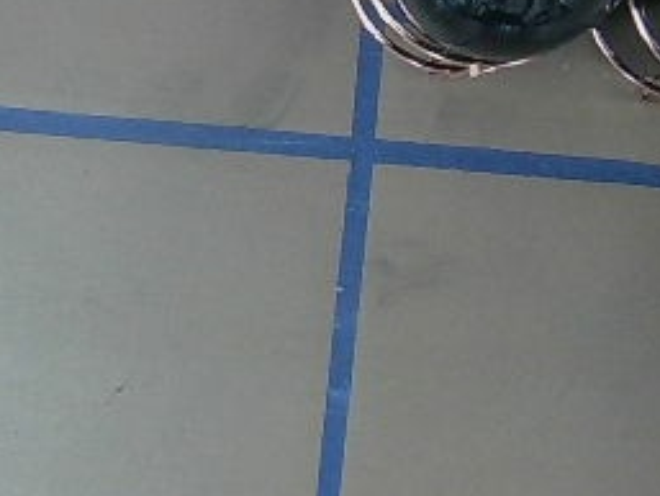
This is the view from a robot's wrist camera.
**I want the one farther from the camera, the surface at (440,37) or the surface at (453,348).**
The surface at (453,348)

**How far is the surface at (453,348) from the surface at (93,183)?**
0.165 meters

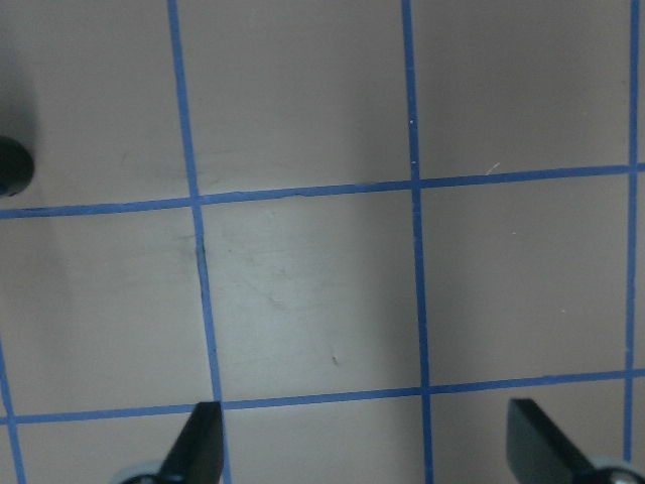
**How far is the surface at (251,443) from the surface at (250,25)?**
0.464 meters

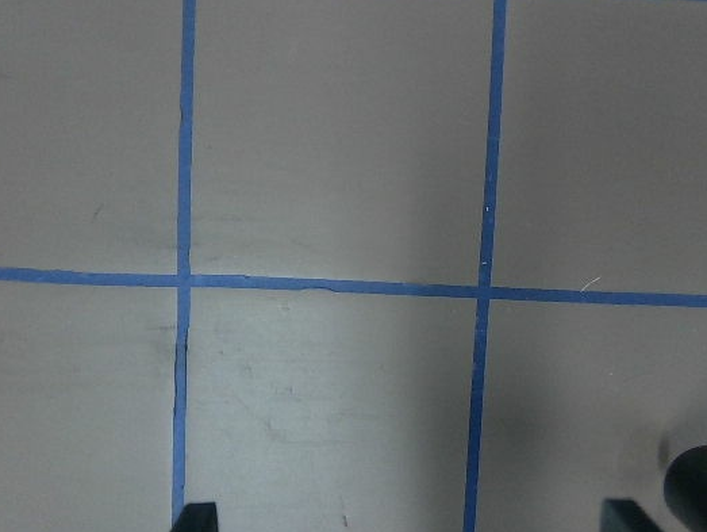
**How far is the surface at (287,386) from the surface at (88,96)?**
0.276 meters

